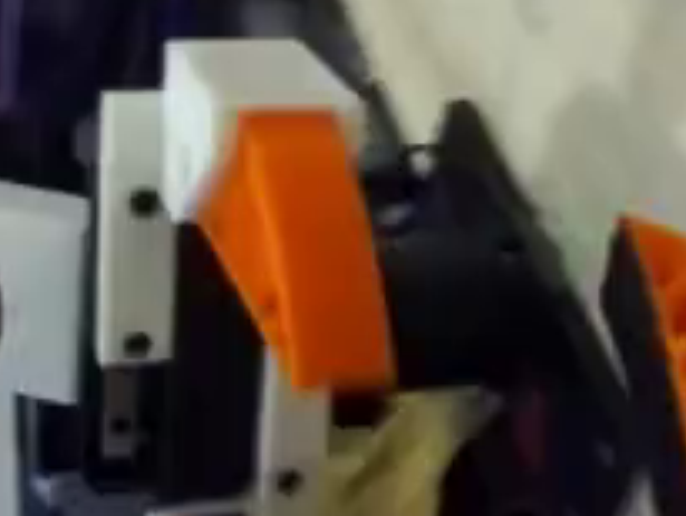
Prompt: Need depth of the spot at (563, 430) from the camera. I need it in mm. No need to be exact.
Response: 473

Prompt: Need depth of the spot at (58, 293) from the camera. I need it in mm. No need to be exact.
Response: 330

Prompt: Need depth of the spot at (527, 165) from the camera. I need it in mm. No need to be exact.
Response: 509

Prompt: Need depth of the spot at (450, 296) from the camera. I need it in mm. No need to be exact.
Response: 470

Prompt: Need depth of the spot at (182, 212) from the camera. I need it in mm. No need to be exact.
Response: 291

